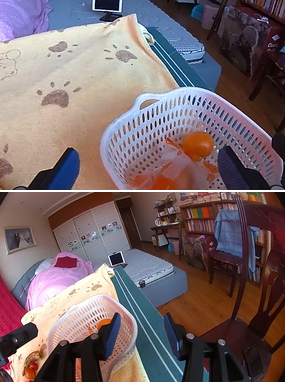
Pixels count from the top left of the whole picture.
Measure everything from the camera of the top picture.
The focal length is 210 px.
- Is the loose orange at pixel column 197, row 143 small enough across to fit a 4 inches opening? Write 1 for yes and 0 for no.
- 1
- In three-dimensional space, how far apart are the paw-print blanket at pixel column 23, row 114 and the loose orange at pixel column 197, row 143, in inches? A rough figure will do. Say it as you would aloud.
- ten inches
